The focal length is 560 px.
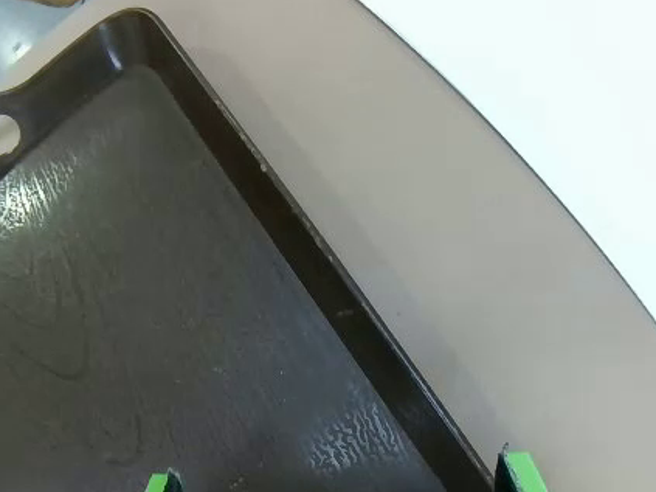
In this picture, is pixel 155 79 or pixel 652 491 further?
pixel 155 79

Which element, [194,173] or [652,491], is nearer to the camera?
[652,491]

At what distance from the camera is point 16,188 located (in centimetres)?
29.1

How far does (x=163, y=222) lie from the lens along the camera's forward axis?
272mm

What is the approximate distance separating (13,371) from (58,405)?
0.118ft

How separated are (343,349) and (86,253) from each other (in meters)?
0.14

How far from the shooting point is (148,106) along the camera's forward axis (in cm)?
29.0

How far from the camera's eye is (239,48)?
0.963ft

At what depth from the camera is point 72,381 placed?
25.8cm

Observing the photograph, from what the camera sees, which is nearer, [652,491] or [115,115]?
[652,491]

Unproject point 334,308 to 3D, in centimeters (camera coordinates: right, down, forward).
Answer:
(0.3, 2.7, 24.5)

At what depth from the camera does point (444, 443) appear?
0.21 meters

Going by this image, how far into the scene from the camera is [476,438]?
9.05 inches

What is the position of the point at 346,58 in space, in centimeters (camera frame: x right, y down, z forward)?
(1.0, -9.9, 28.3)

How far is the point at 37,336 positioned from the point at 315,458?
0.16m

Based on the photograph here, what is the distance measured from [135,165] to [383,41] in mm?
145

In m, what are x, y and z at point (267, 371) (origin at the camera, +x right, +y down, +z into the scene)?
(-0.028, 0.057, 0.247)

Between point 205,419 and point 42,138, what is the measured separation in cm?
19.0

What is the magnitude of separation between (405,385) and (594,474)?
0.10 metres

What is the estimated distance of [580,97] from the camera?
26.2cm

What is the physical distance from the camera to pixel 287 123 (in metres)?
0.28
